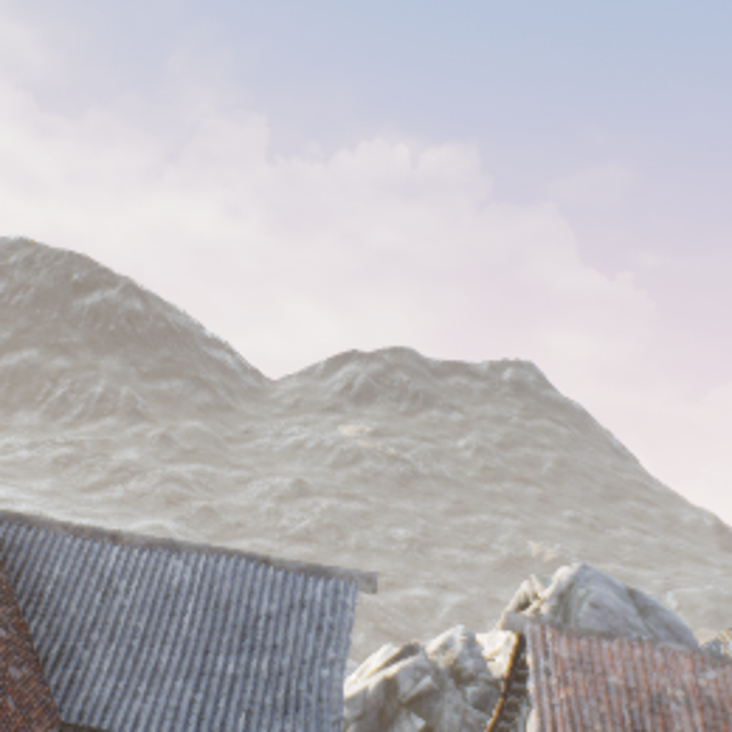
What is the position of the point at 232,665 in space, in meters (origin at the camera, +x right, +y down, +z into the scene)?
(-2.37, 5.14, 15.07)

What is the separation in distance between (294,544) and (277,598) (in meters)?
60.1

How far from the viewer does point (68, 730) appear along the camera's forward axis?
14553 mm

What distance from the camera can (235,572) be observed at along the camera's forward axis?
1657 cm

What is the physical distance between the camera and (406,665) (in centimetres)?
2526

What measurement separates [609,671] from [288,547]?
5897 cm

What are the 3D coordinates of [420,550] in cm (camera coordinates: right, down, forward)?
(405, 1629, 7950)

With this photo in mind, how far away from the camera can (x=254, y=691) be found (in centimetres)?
1480

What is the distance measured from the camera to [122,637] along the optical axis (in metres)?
15.2

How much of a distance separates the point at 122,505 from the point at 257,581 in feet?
198

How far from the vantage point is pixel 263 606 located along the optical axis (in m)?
16.1

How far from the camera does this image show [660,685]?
56.4 feet

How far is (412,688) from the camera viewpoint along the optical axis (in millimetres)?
24837

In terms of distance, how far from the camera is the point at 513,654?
716 inches

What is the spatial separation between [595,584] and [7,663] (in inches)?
692

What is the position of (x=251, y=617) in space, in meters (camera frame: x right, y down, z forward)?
(-2.14, 4.55, 15.89)
